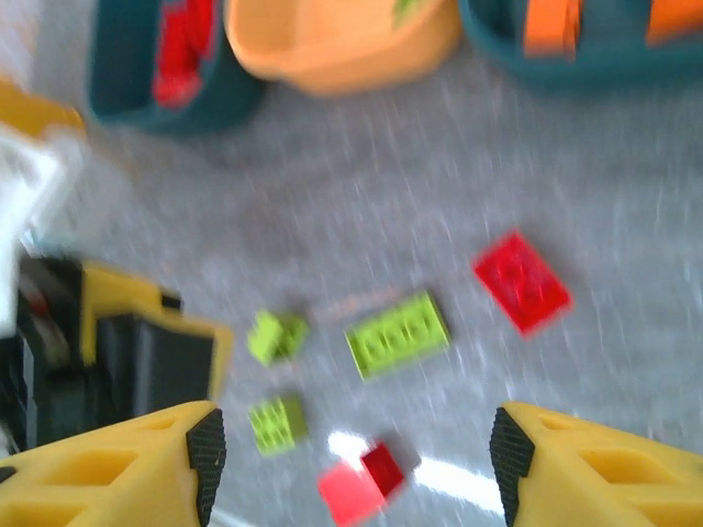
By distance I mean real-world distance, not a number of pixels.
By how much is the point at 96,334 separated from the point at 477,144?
0.230m

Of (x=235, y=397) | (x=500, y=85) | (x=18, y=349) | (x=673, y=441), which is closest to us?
(x=18, y=349)

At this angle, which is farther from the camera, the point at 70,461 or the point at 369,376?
the point at 369,376

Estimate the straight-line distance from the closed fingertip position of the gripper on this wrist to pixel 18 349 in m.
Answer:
0.143

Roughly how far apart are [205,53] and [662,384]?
41.2 centimetres

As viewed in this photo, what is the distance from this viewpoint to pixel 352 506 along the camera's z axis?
0.253 meters

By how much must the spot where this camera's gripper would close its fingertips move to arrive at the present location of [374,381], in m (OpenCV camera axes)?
(0.012, 0.046, 0.194)

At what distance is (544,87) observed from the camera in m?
0.242

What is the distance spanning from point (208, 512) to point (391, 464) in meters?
0.208

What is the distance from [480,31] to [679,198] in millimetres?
131

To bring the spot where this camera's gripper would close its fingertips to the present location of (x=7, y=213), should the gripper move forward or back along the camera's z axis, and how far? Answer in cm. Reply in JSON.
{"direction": "forward", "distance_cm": 5.9}

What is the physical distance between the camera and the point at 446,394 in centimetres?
26.4

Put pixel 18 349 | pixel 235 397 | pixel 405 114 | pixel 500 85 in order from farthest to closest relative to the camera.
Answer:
pixel 235 397 > pixel 405 114 > pixel 500 85 > pixel 18 349

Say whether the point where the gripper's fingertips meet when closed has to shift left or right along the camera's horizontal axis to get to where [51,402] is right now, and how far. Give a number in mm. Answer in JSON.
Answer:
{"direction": "left", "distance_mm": 110}

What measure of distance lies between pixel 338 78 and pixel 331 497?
0.269m

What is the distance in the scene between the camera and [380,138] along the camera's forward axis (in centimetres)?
30.3

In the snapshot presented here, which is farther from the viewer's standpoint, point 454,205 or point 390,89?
point 390,89

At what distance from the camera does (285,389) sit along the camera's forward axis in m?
0.322

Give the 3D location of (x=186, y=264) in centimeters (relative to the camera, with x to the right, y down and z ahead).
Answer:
(-15.4, 0.4, 38.8)

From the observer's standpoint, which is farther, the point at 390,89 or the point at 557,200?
the point at 390,89

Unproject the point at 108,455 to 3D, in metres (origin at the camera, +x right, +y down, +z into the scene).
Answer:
(-0.041, 0.032, 0.070)

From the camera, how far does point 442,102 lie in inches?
11.15

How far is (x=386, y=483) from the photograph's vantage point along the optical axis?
0.836 feet

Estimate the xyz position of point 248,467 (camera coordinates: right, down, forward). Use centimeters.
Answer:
(-8.4, 16.2, 33.3)

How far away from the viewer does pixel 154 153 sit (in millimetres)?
426

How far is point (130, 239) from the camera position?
43.2 cm
